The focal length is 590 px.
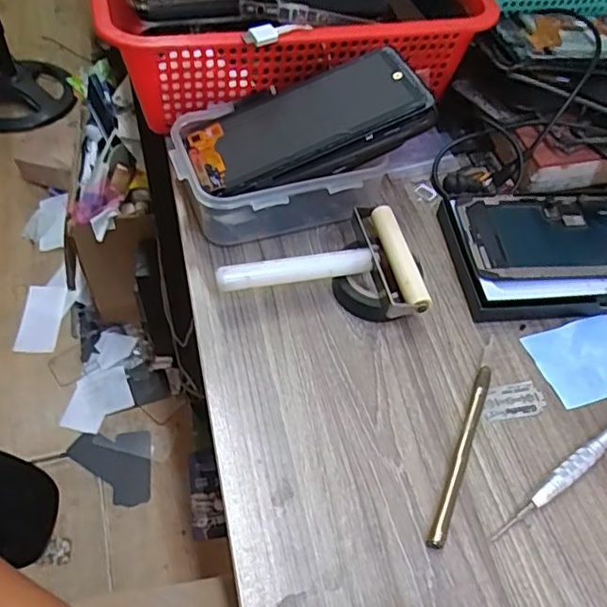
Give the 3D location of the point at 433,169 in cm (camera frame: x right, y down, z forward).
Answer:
(10.2, -10.5, 46.0)

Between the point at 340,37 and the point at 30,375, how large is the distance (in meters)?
0.978

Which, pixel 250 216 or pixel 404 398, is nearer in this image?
pixel 404 398

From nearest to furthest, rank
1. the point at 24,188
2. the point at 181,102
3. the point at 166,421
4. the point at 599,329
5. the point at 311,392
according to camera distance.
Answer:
the point at 311,392
the point at 599,329
the point at 181,102
the point at 166,421
the point at 24,188

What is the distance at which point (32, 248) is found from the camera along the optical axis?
128.6cm

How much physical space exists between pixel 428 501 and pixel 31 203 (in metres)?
1.320

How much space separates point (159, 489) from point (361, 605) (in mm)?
828

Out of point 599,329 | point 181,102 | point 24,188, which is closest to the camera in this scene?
point 599,329

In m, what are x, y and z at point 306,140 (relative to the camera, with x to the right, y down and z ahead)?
(0.002, -0.104, 0.372)

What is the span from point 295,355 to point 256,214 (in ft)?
0.326

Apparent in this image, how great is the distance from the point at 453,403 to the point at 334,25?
0.873ft

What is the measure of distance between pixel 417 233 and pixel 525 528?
210mm

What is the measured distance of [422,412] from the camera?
342mm

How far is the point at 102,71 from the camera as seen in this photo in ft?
3.684

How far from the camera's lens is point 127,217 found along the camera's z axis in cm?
97.8

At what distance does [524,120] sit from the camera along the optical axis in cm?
44.9

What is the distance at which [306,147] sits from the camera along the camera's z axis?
0.370 metres

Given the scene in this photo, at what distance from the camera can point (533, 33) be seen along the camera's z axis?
1.484ft

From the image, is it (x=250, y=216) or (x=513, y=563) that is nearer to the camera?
(x=513, y=563)

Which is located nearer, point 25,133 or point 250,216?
point 250,216

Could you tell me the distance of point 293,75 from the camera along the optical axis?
430 mm

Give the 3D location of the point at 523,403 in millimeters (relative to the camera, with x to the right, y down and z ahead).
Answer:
(132, 60, 350)

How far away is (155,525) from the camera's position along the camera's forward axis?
99.7 centimetres
